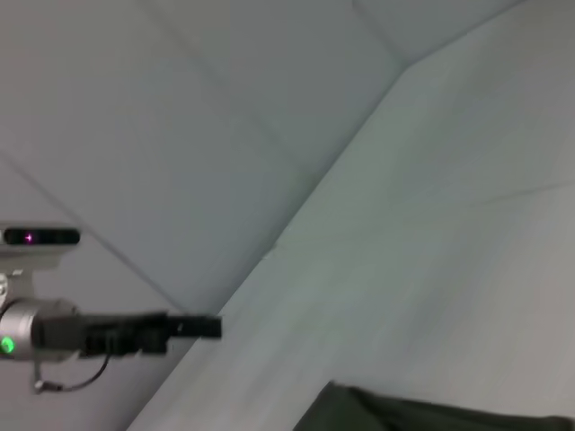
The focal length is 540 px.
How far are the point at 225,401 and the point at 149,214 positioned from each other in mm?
437

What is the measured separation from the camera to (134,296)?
3.241ft

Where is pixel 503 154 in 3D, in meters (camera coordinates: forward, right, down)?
(0.658, 0.253, -0.077)

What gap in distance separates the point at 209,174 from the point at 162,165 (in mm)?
95

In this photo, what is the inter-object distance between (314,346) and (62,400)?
0.521 meters

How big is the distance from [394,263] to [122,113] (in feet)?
2.060

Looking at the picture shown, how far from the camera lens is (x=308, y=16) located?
4.037 feet

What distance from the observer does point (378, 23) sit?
4.158 ft

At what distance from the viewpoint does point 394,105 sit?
1.188 metres

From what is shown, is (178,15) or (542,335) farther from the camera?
(178,15)

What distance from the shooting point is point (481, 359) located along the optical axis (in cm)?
43.2

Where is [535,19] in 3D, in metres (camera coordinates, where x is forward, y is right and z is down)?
(0.934, 0.413, -0.340)

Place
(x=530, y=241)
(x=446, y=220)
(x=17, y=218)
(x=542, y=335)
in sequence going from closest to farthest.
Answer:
1. (x=542, y=335)
2. (x=530, y=241)
3. (x=446, y=220)
4. (x=17, y=218)

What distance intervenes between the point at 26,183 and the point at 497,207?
0.761 m

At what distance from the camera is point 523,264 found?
48.1cm

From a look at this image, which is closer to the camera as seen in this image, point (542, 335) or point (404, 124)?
point (542, 335)

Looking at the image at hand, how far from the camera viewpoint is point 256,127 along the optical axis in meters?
1.148

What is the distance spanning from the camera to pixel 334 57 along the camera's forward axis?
125.7 centimetres

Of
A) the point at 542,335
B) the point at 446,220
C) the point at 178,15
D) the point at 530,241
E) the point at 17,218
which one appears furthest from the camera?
the point at 178,15

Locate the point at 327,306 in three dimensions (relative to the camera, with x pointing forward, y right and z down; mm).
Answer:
(698, 45, 113)

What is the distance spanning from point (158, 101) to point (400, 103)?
503 millimetres

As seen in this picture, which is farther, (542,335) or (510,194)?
(510,194)

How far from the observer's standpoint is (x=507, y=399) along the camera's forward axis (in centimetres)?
38.5
